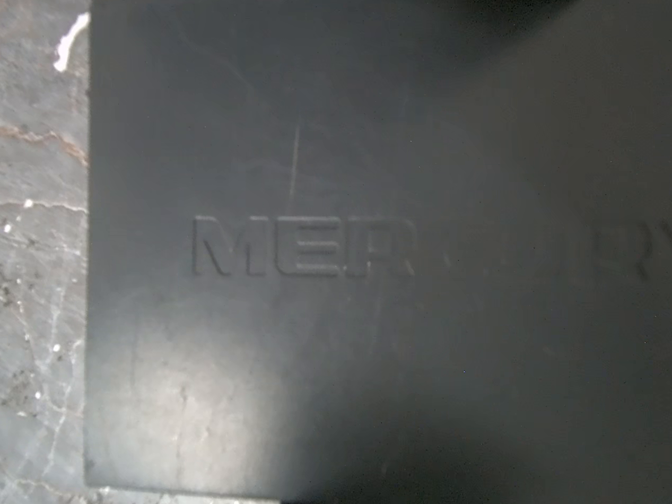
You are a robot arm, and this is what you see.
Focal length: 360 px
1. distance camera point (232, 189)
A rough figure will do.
3in
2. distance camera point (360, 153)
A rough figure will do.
3in
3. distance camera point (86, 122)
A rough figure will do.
4in
